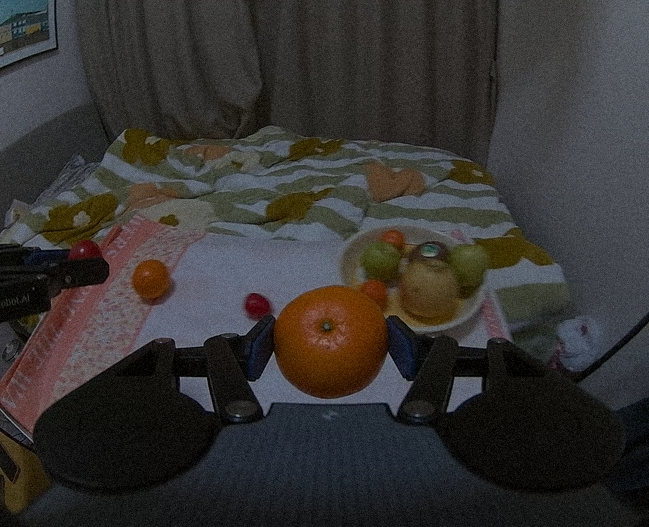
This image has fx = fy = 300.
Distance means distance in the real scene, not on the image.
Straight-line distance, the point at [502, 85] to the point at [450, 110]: 12.9 inches.
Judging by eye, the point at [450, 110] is 51.6 inches from the camera.
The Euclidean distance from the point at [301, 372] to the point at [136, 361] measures 2.6 inches.
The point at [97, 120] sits 49.3 inches from the camera.
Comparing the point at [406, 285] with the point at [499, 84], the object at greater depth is the point at [499, 84].
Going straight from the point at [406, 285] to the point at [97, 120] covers 73.2 inches.
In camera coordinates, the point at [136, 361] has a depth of 2.9 inches.
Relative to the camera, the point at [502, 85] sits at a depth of 40.3 inches.
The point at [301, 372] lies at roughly 4.5 inches from the camera.
